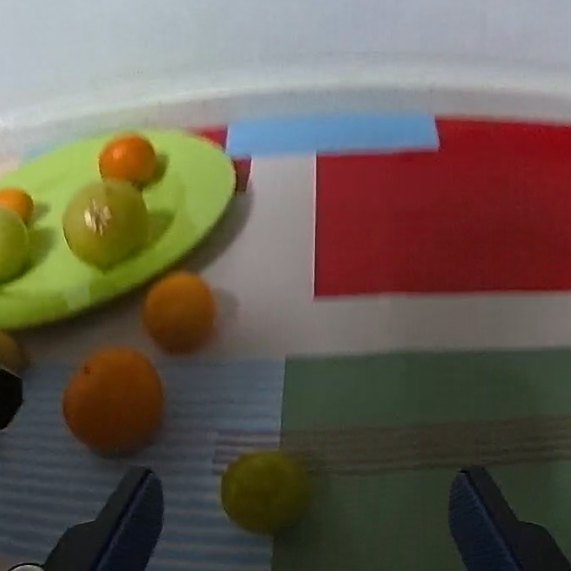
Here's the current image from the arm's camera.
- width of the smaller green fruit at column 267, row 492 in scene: 3.0 cm.
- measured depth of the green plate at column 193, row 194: 31.3 cm.
